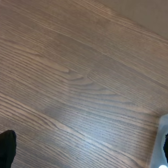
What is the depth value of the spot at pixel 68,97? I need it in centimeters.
Roughly 35.6 cm.
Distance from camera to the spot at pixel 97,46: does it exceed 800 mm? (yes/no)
no
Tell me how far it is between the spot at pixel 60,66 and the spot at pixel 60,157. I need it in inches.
It comes to 8.1 in.
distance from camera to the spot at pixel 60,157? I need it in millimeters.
I'd estimate 312 mm.
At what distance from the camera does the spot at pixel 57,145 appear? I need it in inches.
12.5 in or so.
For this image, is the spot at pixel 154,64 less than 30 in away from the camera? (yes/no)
yes
